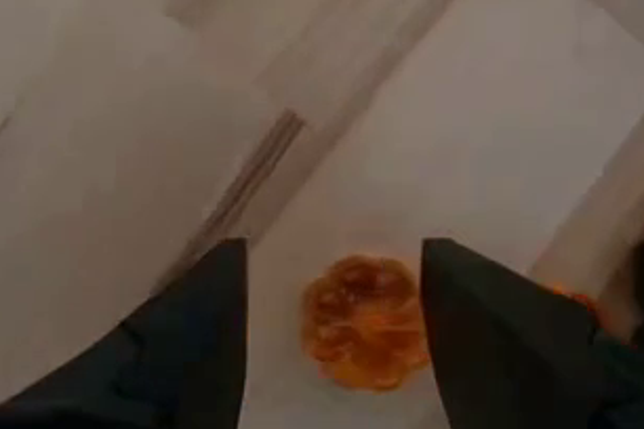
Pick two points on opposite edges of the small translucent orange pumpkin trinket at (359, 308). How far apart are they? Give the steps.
True span ≈ 2.3 cm
Edges: (352, 256), (372, 389)
Apparent span = √((372 − 352)² + (389 − 256)²) = 134 px
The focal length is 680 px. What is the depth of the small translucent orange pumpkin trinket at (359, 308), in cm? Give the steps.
Distance from the camera = focal length × true span ÷ apparent span = 680 × 2.3 ÷ 134 = 11.7 cm
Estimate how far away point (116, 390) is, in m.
0.060
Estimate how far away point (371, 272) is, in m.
0.123
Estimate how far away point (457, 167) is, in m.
0.126
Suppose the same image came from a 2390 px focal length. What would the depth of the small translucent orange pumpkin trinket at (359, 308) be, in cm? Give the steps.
Distance from the camera = focal length × true span ÷ apparent span = 2390 × 2.3 ÷ 134 = 41.0 cm
